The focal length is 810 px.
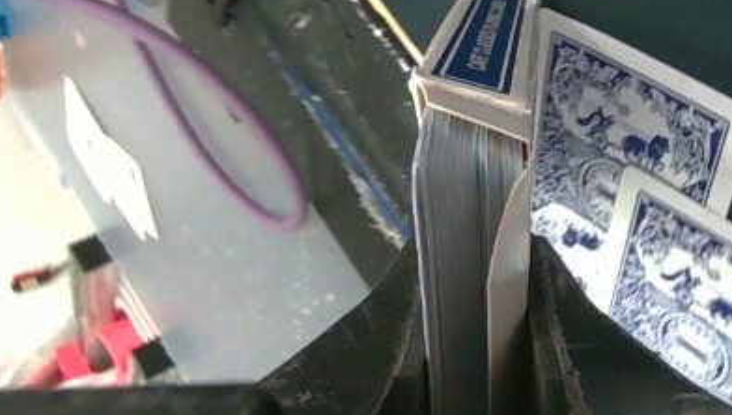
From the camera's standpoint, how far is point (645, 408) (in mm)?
72

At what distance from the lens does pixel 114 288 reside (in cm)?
77.7

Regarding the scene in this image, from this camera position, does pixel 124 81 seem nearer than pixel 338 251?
No

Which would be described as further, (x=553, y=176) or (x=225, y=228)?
(x=225, y=228)

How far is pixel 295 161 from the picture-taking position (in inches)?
13.83

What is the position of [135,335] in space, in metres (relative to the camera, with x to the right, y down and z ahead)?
(-0.206, 0.115, 0.789)

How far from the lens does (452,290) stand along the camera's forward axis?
10.6 centimetres

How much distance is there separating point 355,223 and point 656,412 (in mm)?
260

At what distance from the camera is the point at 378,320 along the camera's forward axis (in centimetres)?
10.1

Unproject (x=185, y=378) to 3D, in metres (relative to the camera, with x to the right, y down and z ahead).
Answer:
(-0.145, 0.139, 0.708)

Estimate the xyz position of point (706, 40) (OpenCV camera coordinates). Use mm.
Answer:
(72, -35, 162)

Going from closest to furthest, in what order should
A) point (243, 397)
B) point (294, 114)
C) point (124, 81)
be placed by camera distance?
point (243, 397)
point (294, 114)
point (124, 81)

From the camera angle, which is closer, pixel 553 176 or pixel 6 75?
pixel 553 176

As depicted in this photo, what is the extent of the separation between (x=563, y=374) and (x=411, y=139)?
0.198 metres

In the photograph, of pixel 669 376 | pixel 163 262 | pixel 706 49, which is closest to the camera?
pixel 669 376

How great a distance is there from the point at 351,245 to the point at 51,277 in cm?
210.0

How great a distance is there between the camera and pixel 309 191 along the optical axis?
354mm

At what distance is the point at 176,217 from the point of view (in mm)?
531

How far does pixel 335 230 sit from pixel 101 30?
0.231 m

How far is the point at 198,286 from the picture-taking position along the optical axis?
0.557m

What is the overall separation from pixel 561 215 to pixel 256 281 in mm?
259

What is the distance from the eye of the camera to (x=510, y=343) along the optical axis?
109 millimetres

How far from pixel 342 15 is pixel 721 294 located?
15.7 centimetres
